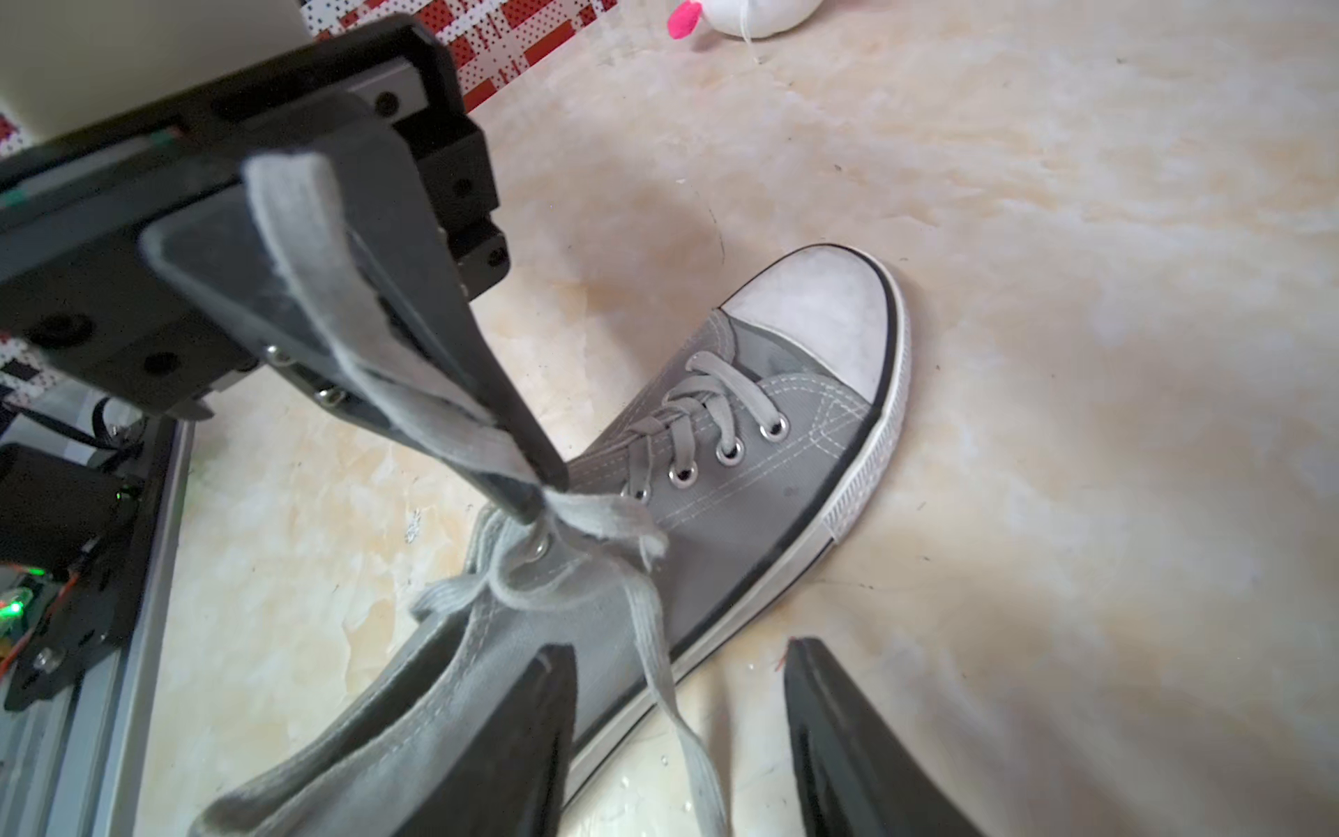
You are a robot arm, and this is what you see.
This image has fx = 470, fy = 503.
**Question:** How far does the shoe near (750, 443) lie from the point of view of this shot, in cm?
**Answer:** Somewhere near 15.1 centimetres.

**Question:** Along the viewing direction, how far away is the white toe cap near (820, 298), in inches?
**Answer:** Close to 6.8 inches.

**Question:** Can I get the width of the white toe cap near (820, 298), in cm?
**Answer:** Probably around 5.6 centimetres.

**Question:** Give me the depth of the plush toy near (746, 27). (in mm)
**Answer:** Around 340 millimetres.

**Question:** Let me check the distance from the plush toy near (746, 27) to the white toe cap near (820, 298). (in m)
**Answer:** About 0.277 metres apart.

